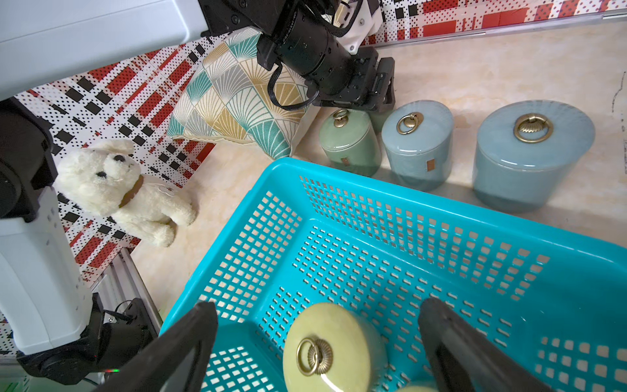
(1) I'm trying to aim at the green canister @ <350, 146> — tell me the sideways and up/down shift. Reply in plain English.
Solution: You'd go 46 millimeters to the right and 7 millimeters up.
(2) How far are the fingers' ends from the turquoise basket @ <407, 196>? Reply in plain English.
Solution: Distance is 146 millimeters.
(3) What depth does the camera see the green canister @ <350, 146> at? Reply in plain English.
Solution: Around 301 millimeters.
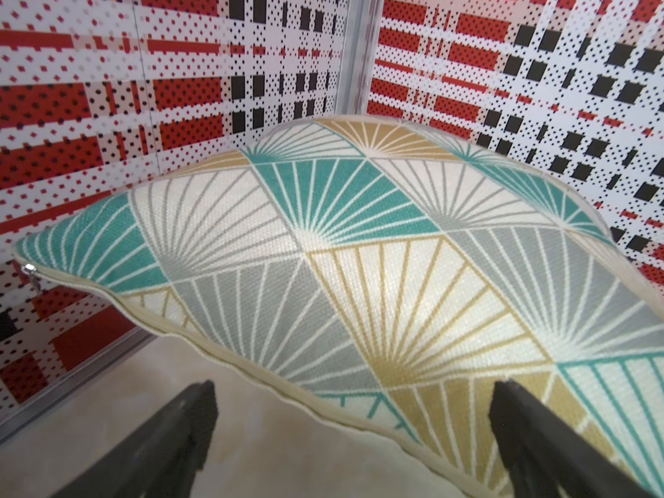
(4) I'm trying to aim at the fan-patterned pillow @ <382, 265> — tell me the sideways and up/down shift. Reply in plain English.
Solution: You'd go 16 millimeters to the right and 3 millimeters up.
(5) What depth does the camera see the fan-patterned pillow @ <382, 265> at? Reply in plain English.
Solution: Around 153 millimeters.
